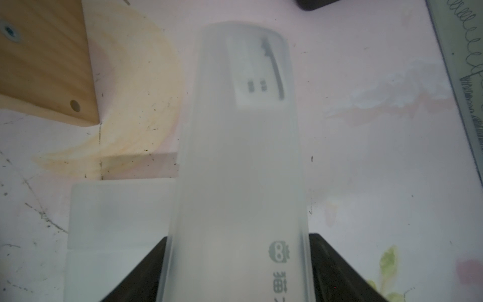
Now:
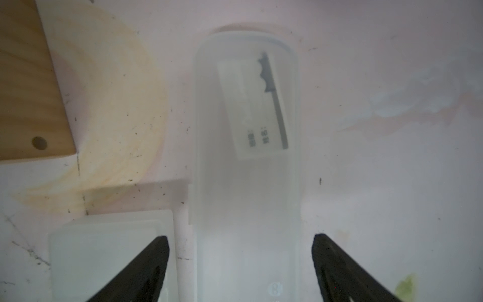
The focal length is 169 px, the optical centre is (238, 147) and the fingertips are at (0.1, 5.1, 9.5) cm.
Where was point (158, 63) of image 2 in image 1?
[179, 53]
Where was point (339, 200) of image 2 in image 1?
[328, 177]
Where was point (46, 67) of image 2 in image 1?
[83, 49]
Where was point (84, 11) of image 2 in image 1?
[121, 10]
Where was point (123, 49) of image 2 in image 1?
[150, 42]
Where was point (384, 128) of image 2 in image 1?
[362, 117]
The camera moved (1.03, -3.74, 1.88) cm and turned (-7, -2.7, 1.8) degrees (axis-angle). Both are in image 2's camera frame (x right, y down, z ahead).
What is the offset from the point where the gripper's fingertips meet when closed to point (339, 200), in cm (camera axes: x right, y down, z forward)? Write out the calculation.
Match in image 1: (328, 177)
Lens distortion: small
Corrected for the turn = (328, 177) rotated by (7, 2.7, -1.8) degrees = (338, 154)
Parallax in y = 154 - 200 = -46 px
Pixels from centre = 154 - 147 = 7 px
Depth = (focal length · move down - pixels from centre · move ahead) / parallax = (169 · (-3.74) - 7 · 1.88) / (-46) = (-632.06 - 13.16) / (-46) = -645.22 / (-46) = 14.0 cm
Right of the camera ≈ 8.4 cm
Down from the camera ≈ 4.1 cm
From the fingertips = (right, down, depth) - fingertips = (8.4, 4.1, 14.0) - (0.1, 5.1, 9.5) = (8.3, -1.0, 4.5) cm
Is that point where the fingertips would close? no
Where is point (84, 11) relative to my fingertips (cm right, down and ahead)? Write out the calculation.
Match in image 1: (121, 10)
Lens distortion: small
Corrected for the turn = (121, 10) rotated by (7, 2.7, -1.8) degrees = (115, -18)
Parallax in x = 115 - 84 = 31 px
Pixels from centre = 115 - 238 = -123 px
Depth = (focal length · move right - pixels from centre · move ahead) / parallax = (169 · 1.03 - (-123) · 1.88) / 31 = (174.07 - (-231.24)) / 31 = 405.31 / 31 = 13.1 cm
Right of the camera ≈ -12.0 cm
Down from the camera ≈ -9.9 cm
From the fingertips = (right, down, depth) - fingertips = (-12.0, -9.9, 13.1) - (0.1, 5.1, 9.5) = (-12.1, -15.0, 3.6) cm
Is that point where the fingertips would close? no
